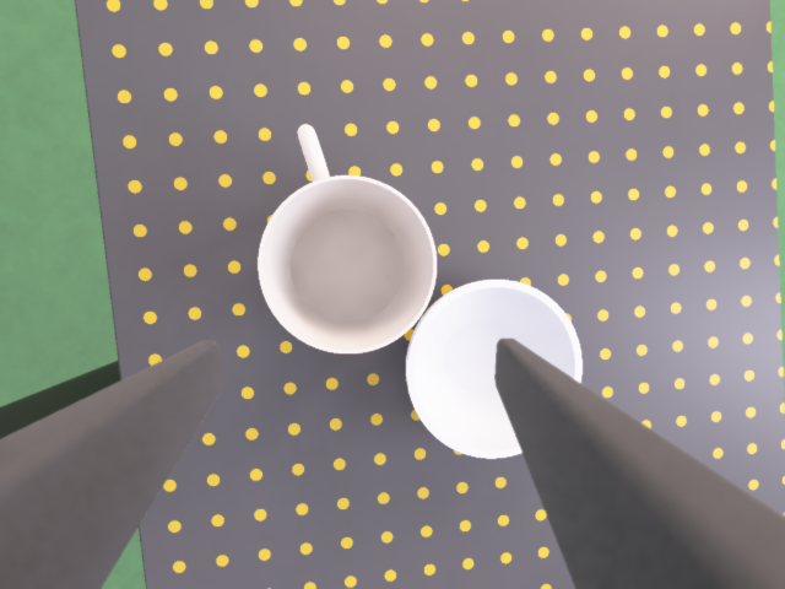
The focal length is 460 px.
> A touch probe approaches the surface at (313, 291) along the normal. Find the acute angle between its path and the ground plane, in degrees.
90 degrees
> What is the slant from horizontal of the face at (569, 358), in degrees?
83 degrees
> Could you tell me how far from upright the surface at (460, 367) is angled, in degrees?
90 degrees
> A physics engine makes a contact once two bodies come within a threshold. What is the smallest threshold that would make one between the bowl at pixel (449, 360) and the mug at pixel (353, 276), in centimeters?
1.3 centimeters
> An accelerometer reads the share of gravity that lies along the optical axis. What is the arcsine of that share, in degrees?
83 degrees
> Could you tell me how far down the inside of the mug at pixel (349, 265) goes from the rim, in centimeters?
8.5 centimeters
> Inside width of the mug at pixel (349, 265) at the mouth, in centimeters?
9.2 centimeters
